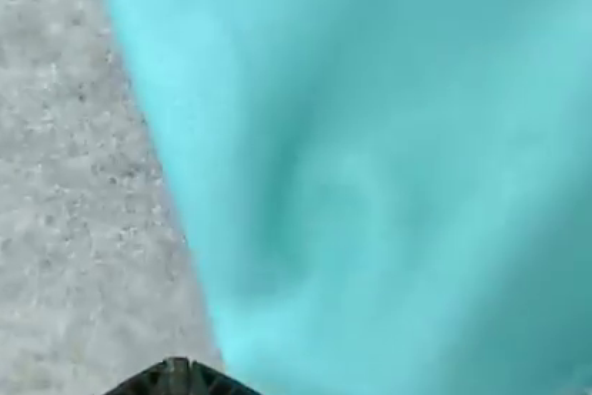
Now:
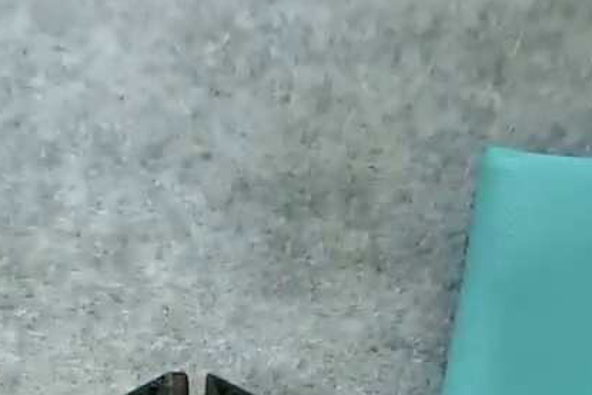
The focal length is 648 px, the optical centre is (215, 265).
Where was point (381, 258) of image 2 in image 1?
[78, 88]
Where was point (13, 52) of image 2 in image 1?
out of view
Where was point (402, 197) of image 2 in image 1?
[71, 20]
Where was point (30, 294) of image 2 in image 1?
out of view
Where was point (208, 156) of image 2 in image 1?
out of view
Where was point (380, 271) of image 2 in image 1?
[82, 101]
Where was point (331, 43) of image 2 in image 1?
out of view
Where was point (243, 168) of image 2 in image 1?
out of view
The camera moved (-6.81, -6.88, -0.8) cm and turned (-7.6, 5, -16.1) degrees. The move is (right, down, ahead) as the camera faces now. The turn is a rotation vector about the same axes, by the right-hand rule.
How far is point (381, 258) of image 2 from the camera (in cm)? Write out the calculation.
In image 1: (78, 88)
Lens distortion: small
Corrected for the turn = (78, 88) rotated by (7.6, -5, 16.1) degrees = (81, -54)
Parallax in y = -54 - 258 = -312 px
Pixels from centre = -54 - 265 = -319 px
Depth = (focal length · move down - pixels from centre · move ahead) / parallax = (648 · (-6.88) - (-319) · (-0.8)) / (-312) = (-4458.24 - 255.2) / (-312) = -4713.44 / (-312) = 15.1 cm
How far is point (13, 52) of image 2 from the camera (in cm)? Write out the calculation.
In image 1: out of view, so can't triangulate
Depth by eye ≈ 13.7 cm
